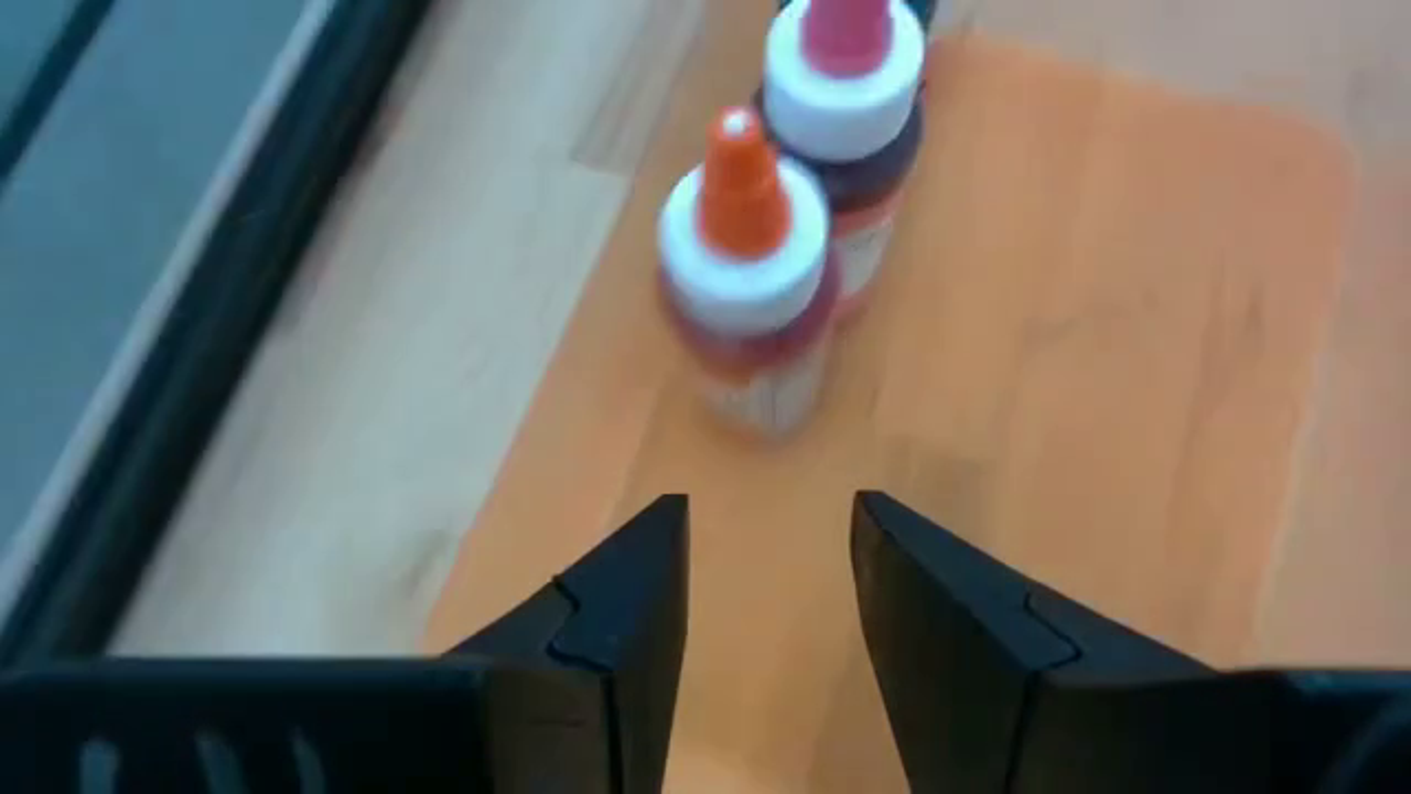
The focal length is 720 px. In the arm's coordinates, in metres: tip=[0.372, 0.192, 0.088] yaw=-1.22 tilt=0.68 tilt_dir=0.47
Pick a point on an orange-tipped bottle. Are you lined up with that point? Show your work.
Orange-tipped bottle: pixel (741, 223)
Where the gripper would land if it went straight down: (782, 579)
Error right in the image ≈ -0.004 m
Error up in the image ≈ 0.049 m
Image right, in the arm's axes = (cos(yaw), sin(yaw)) = (cos(-1.22), sin(-1.22)) = (0.344, -0.939)
Image up, in the arm's axes = (-sin(yaw), cos(yaw)) = (0.939, 0.344)
Move = error right * image right + error up * image up = -0.004 * (0.344, -0.939) + 0.049 * (0.939, 0.344) = (0.045, 0.021) m
Target = tip + move = (0.372, 0.192) + (0.045, 0.021) = (0.417, 0.213) m
Distance to move = sqrt(0.045^2 + 0.021^2) = 0.050 m
Lined up (within 0.02 m)? 0.050 >= 0.02, so no
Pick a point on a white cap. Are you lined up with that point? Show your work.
White cap: pixel (834, 117)
Where the gripper would land if it went straight down: (782, 579)
Error right in the image ≈ 0.014 m
Error up in the image ≈ 0.076 m
Image right, in the arm's axes = (cos(yaw), sin(yaw)) = (cos(-1.22), sin(-1.22)) = (0.344, -0.939)
Image up, in the arm's axes = (-sin(yaw), cos(yaw)) = (0.939, 0.344)
Move = error right * image right + error up * image up = 0.014 * (0.344, -0.939) + 0.076 * (0.939, 0.344) = (0.076, 0.013) m
Target = tip + move = (0.372, 0.192) + (0.076, 0.013) = (0.448, 0.205) m
Distance to move = sqrt(0.076^2 + 0.013^2) = 0.077 m
Lined up (within 0.02 m)? 0.077 >= 0.02, so no
